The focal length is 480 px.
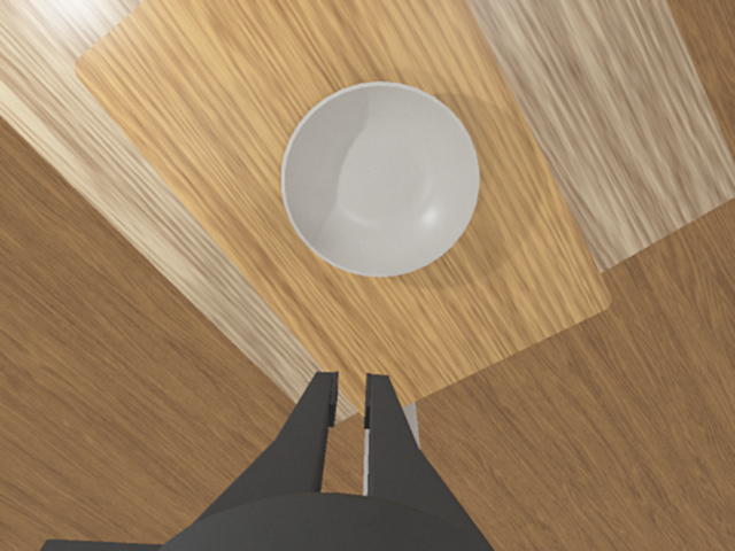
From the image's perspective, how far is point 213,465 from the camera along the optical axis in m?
1.938

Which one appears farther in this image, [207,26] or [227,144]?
[227,144]

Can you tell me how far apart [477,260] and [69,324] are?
1.646 metres

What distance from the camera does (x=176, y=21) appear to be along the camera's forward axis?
39.6cm

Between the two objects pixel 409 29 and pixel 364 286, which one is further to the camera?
pixel 364 286

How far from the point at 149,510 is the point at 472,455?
1404mm

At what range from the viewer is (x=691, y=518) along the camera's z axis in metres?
2.023

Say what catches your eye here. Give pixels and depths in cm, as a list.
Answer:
- bowl [380, 179]: 44.7 cm

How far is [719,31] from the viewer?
1.227 metres

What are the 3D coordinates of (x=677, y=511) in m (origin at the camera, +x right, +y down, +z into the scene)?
(1.304, 0.994, 2.006)

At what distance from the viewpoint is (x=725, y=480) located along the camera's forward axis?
1.922 m

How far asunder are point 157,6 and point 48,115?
5.70 inches

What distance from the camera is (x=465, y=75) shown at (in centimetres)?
41.0

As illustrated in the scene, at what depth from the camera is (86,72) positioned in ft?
1.362

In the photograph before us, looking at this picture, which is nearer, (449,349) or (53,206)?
(449,349)

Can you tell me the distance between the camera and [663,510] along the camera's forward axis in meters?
2.004

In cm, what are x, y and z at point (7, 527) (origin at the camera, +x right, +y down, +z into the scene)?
(-161.0, 112.7, 212.9)

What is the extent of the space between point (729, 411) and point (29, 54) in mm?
2238
